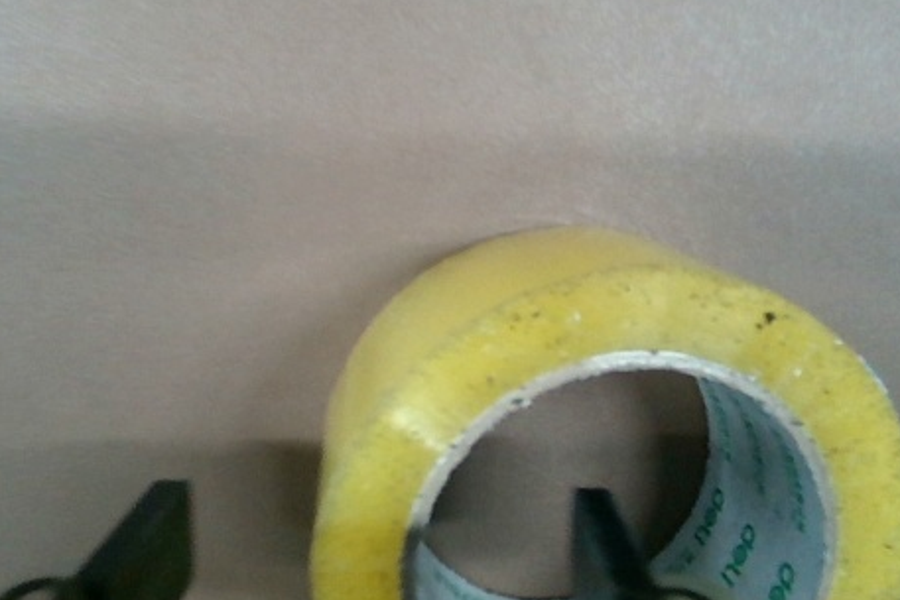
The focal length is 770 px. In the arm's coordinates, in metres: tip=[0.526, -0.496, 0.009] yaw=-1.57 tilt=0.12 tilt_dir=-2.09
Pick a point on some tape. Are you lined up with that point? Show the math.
Tape: pixel (802, 526)
Where the gripper would land: (381, 538)
Offset right in the image ≈ 0.075 m
Offset up in the image ≈ 0.015 m
Image right, in the arm's axes = (cos(yaw), sin(yaw)) = (cos(-1.57), sin(-1.57)) = (0.001, -1.000)
Image up, in the arm's axes = (-sin(yaw), cos(yaw)) = (1.000, 0.001)
Move = offset right · image right + offset up · image up = 0.075 · (0.001, -1.000) + 0.015 · (1.000, 0.001) = (0.015, -0.075) m
New position = tip + move = (0.526, -0.496) + (0.015, -0.075) = (0.541, -0.571) m
Length of the move = √(0.015² + (-0.075)²) = 0.076 m
Lined up (within 0.02 m)? 0.076 ≥ 0.02, so no
